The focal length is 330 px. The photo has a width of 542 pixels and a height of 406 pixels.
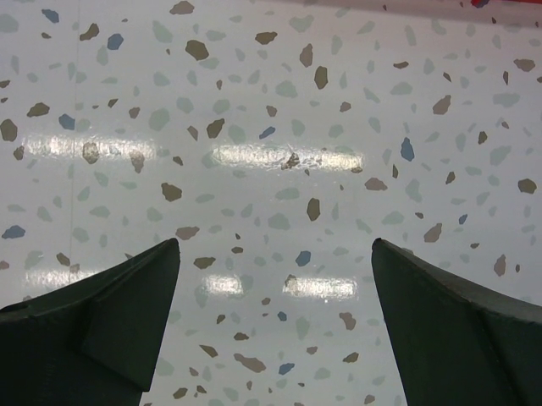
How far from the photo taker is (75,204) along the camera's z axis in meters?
0.290

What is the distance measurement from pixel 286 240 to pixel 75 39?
254mm

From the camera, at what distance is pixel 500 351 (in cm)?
6.4

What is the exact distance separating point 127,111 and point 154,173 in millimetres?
59

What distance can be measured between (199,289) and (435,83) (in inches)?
11.34

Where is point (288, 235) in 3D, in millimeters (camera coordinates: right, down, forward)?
(10, 25, 303)

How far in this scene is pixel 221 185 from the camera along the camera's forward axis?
29.7cm

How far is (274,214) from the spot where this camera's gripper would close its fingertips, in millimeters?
152

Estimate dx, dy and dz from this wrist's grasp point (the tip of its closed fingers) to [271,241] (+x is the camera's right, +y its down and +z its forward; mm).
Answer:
(-4, 12, 153)

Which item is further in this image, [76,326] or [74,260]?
[74,260]

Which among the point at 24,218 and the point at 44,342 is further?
the point at 24,218

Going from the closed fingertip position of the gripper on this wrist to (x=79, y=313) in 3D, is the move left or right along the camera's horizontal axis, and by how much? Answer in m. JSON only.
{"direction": "left", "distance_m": 0.044}

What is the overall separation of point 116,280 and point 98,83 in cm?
25.6

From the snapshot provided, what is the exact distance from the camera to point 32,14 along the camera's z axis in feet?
0.924

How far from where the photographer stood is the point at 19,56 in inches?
11.11

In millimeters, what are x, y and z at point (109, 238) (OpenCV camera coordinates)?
(-148, 27, 293)

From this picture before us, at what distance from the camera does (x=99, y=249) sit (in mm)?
292

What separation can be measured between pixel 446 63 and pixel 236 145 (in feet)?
0.685

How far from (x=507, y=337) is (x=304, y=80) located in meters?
0.275

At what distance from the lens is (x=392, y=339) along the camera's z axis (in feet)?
0.406

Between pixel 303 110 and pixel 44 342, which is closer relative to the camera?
pixel 44 342

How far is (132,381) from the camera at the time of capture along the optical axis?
4.00 inches

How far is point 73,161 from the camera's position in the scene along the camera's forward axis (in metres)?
0.288

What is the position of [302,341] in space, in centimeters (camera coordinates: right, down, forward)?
(2.3, 12.3, 30.7)

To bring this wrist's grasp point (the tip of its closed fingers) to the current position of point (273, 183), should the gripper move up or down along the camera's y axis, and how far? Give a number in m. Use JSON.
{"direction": "up", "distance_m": 0.040}
